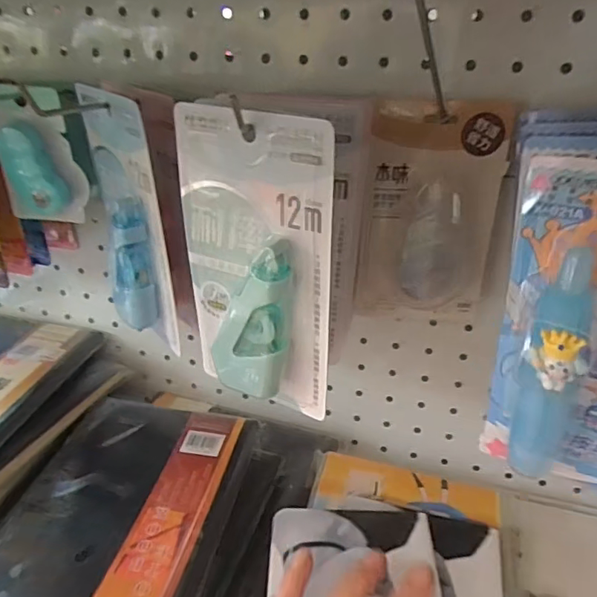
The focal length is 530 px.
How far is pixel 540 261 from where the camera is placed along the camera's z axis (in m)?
0.220

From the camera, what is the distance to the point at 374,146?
306 millimetres

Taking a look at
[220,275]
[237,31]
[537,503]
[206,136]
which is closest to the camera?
[206,136]

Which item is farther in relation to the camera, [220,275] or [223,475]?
[223,475]

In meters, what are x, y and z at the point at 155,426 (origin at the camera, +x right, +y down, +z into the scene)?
(-0.108, 0.097, 0.402)

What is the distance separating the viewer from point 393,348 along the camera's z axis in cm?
40.8

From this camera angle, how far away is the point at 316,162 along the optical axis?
0.220 meters

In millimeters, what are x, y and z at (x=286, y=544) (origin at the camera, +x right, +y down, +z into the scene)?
(-7, 149, 322)

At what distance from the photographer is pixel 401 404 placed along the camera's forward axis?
1.402ft

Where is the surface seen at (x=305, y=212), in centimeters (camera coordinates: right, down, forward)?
(0.3, -3.8, 23.4)

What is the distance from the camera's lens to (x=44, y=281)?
46.8 cm

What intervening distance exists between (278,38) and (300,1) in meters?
0.024

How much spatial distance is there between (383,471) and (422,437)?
5.7 centimetres

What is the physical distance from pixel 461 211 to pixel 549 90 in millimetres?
79

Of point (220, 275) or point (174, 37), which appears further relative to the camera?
point (174, 37)

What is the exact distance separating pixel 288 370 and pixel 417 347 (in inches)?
6.00

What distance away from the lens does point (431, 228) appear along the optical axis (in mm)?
325

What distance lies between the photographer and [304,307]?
259 millimetres

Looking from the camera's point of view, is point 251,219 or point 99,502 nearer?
point 251,219

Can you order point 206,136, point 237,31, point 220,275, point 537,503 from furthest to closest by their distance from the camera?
point 537,503 → point 237,31 → point 220,275 → point 206,136

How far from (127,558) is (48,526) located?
0.056 metres

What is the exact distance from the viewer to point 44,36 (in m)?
0.371

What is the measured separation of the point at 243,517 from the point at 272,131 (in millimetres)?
252
